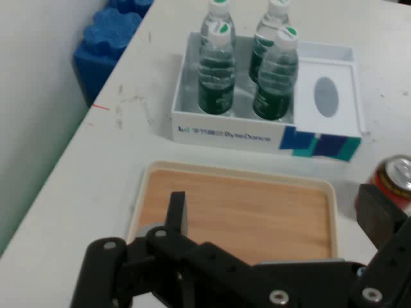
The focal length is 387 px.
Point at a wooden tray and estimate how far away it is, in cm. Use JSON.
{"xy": [238, 211], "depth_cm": 59.4}
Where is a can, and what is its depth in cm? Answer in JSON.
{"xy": [396, 181], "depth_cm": 50.6}
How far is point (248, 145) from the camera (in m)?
0.647
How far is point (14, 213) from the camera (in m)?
0.745
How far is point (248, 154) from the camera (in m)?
0.658
